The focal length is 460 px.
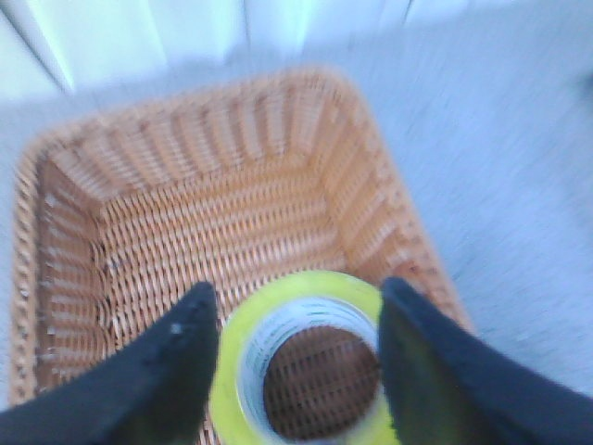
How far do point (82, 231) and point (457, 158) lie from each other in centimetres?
29.6

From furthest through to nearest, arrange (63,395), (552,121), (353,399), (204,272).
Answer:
(552,121) > (204,272) > (353,399) > (63,395)

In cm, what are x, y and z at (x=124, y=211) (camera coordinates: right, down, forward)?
(-12.9, 0.6, 34.4)

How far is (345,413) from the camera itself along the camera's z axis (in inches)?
10.72

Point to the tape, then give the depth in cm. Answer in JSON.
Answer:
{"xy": [302, 366], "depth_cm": 28.7}

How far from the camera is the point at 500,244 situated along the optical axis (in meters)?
0.343

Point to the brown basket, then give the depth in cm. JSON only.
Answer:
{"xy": [222, 203], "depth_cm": 34.8}

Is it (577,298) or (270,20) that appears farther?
(270,20)

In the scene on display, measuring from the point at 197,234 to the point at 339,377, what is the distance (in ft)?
0.461

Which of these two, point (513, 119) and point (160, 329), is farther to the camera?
point (513, 119)

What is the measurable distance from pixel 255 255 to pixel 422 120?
19.7 cm

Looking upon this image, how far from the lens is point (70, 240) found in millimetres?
303

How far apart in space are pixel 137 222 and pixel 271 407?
0.162 metres

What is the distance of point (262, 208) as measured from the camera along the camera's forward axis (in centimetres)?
34.6

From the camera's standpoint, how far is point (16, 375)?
234 millimetres

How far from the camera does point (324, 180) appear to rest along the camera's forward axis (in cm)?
35.6

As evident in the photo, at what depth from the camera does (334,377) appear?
0.928ft

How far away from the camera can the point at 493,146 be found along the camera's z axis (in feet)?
1.284

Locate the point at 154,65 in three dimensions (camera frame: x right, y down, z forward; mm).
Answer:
(-133, -129, 429)
